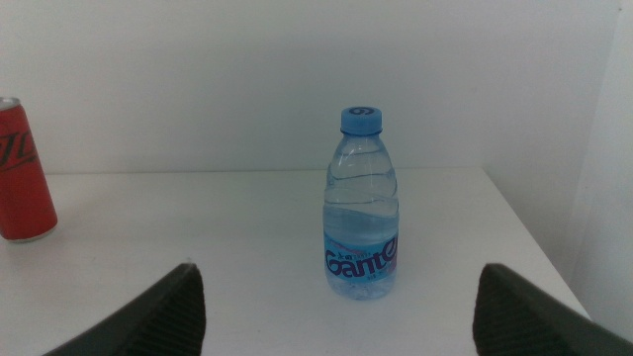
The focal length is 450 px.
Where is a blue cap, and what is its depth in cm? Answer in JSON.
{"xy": [361, 118], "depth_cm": 33.6}
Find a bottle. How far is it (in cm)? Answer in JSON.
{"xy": [361, 216], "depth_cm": 35.8}
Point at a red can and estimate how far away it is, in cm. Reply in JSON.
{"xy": [27, 209], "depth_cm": 48.0}
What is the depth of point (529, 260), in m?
0.440
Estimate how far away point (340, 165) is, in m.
0.355
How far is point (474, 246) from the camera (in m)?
0.466
